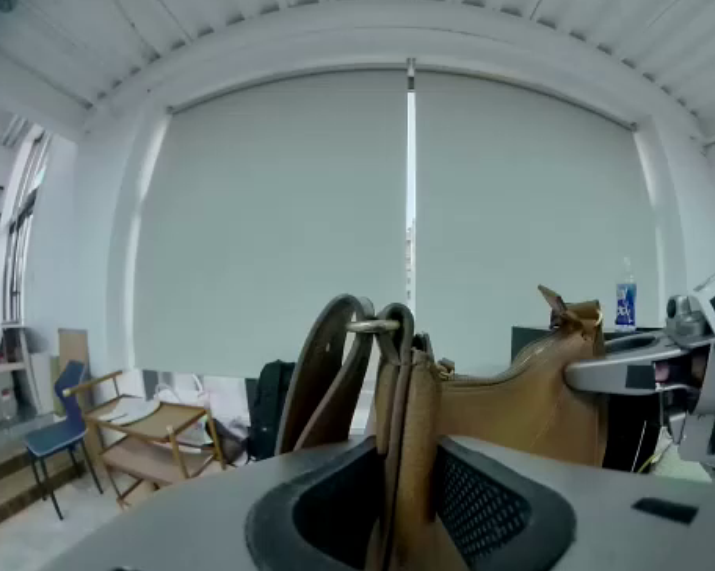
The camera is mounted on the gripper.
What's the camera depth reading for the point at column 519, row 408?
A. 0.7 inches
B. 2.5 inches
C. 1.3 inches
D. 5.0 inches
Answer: D
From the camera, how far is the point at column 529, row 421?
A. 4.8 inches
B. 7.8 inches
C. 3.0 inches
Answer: A
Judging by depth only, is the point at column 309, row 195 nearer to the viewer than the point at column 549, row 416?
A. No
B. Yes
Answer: A
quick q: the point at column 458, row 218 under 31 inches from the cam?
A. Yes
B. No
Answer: B
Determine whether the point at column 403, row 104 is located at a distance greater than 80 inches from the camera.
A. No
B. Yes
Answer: A
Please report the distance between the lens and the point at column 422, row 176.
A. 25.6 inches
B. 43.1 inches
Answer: B
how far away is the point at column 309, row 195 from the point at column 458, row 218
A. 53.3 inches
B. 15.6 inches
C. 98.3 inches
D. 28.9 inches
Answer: D
